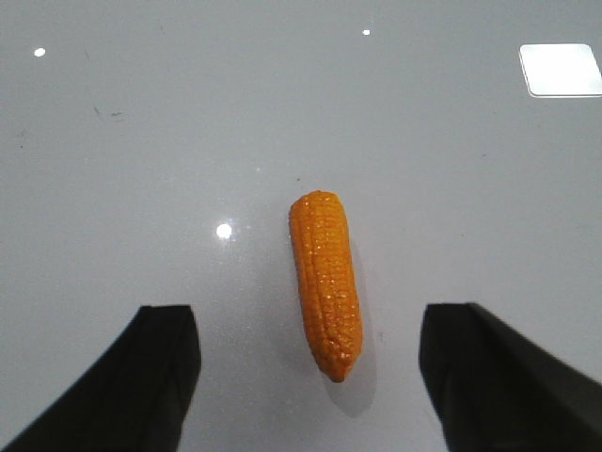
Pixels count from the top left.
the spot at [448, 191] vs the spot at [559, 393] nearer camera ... spot at [559, 393]
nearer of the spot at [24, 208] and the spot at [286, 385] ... spot at [286, 385]
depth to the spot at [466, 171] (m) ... 0.40
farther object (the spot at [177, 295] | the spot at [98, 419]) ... spot at [177, 295]
